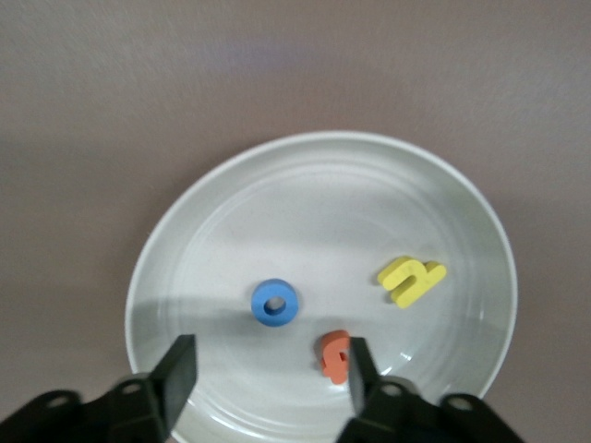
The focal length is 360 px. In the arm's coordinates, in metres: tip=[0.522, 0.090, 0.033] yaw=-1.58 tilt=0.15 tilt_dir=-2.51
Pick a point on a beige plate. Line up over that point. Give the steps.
Beige plate: at (322, 199)
Going straight down, the gripper lands at: (272, 323)
Error right in the picture ≈ 0.027 m
Error up in the picture ≈ 0.064 m
Picture right, in the arm's axes = (cos(yaw), sin(yaw)) = (cos(-1.58), sin(-1.58)) = (-0.009, -1.000)
Picture up, in the arm's axes = (-sin(yaw), cos(yaw)) = (1.000, -0.009)
Move = error right · picture right + error up · picture up = 0.027 · (-0.009, -1.000) + 0.064 · (1.000, -0.009) = (0.064, -0.028) m
Goal = tip + move = (0.522, 0.090) + (0.064, -0.028) = (0.586, 0.062) m
Distance to move = √(0.064² + (-0.028)²) = 0.070 m
Already lined up (within 0.02 m)? 0.070 ≥ 0.02, so no
